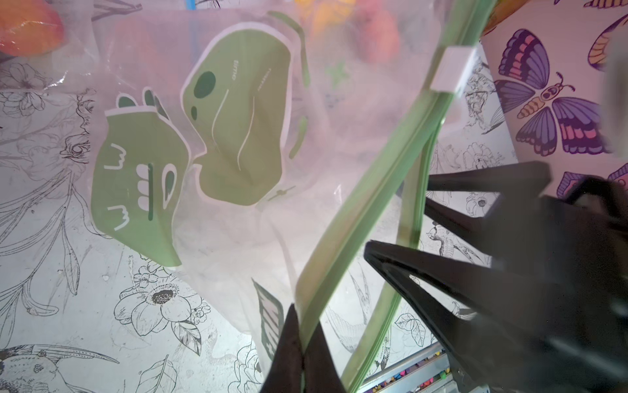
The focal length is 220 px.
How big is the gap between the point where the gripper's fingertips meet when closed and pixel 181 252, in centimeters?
24.7

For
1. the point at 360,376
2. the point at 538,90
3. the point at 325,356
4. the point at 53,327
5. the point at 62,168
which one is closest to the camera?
the point at 325,356

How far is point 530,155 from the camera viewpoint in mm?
536

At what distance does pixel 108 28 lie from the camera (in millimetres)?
303

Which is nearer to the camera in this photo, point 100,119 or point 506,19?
point 100,119

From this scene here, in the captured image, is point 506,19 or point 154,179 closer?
point 154,179

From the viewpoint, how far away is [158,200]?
0.930ft

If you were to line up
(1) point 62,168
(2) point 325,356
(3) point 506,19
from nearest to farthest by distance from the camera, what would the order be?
(2) point 325,356 → (1) point 62,168 → (3) point 506,19

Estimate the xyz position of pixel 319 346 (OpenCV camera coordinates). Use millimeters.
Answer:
(5, 46, 71)

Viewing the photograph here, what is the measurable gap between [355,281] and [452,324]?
0.800 ft

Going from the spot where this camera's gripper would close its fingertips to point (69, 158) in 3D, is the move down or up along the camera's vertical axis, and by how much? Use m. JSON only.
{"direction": "up", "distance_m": 0.090}

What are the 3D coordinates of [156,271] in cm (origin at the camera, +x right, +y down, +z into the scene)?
(-18.4, 9.2, 27.5)

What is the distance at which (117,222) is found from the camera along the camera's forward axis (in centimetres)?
27.0

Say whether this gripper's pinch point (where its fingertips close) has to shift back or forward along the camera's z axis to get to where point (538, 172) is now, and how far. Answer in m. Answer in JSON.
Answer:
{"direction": "forward", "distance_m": 0.034}

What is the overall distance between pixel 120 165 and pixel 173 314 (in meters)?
0.186

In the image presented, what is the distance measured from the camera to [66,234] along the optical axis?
25.4 cm

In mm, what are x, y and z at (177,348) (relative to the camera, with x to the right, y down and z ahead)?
(-154, 179, 269)

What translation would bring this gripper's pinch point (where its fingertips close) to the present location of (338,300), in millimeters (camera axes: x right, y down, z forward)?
(53, 105, 245)

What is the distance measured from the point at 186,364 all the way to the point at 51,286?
0.171m

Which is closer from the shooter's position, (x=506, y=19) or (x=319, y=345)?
(x=319, y=345)

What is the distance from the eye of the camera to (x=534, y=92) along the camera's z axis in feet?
1.688

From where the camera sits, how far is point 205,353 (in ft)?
0.910

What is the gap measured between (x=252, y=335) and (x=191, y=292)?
0.315 feet

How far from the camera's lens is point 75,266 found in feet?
0.827

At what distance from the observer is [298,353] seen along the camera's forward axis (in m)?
0.069

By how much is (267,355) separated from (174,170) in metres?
0.262

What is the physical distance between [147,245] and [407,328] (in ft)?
1.351
